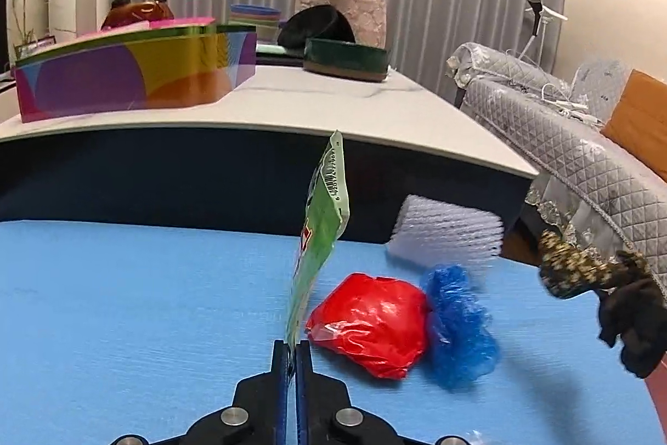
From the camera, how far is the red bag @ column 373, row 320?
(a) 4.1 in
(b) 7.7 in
b
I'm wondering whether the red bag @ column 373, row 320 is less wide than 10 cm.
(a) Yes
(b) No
a
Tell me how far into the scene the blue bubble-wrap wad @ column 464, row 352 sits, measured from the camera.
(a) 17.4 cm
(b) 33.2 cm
a
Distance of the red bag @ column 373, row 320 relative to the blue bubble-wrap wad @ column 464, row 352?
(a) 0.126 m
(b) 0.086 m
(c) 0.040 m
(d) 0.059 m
d
